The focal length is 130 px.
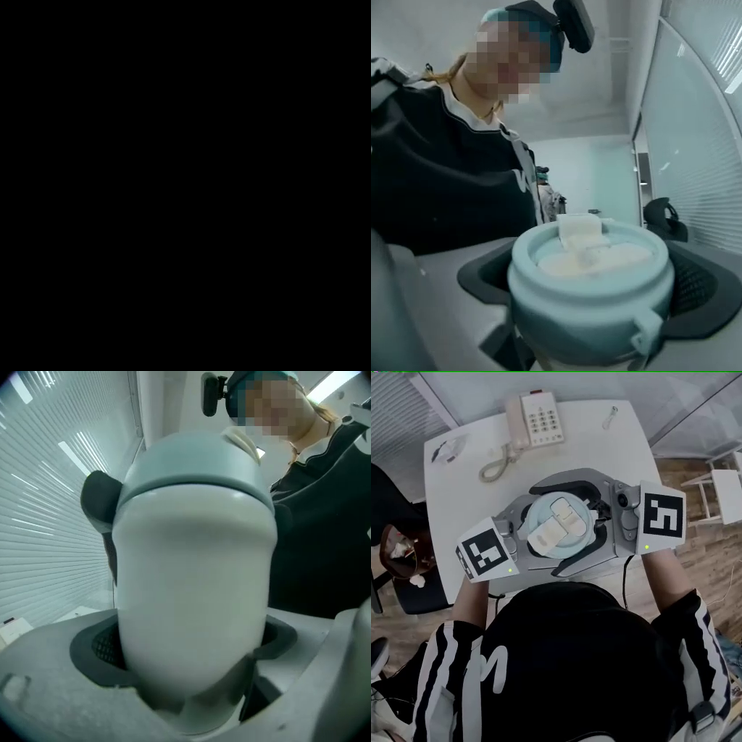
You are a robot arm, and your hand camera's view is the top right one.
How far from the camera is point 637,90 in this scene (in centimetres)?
126.9

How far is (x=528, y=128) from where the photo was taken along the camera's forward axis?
3.052 meters

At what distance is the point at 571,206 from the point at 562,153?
104.4cm

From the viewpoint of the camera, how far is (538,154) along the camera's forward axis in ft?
9.310

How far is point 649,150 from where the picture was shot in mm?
1217

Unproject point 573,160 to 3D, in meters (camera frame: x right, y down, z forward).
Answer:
(0.299, -0.461, 2.509)

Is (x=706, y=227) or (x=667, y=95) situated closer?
(x=706, y=227)

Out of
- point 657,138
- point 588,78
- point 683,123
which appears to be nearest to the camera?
point 683,123

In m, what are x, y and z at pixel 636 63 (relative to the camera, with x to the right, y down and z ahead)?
(0.864, -1.498, 1.063)

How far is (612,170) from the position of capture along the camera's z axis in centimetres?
218.4

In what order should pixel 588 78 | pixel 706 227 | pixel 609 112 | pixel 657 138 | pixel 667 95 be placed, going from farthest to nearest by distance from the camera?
1. pixel 609 112
2. pixel 588 78
3. pixel 657 138
4. pixel 667 95
5. pixel 706 227

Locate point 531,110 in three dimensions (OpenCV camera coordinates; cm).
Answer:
(-63.3, -171.1, 294.9)

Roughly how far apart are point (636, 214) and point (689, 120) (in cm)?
182.4

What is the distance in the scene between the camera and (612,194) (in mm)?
2132

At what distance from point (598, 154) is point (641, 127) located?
2.926 ft

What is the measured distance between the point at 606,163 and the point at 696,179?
1830 mm

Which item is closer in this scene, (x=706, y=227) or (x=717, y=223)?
(x=717, y=223)

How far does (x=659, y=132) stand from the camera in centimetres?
89.9

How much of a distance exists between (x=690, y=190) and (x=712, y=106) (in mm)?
473

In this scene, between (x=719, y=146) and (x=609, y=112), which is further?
(x=609, y=112)

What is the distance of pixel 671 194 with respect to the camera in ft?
2.553

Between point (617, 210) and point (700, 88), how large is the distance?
202.1 cm

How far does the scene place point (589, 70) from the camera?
5.989 ft
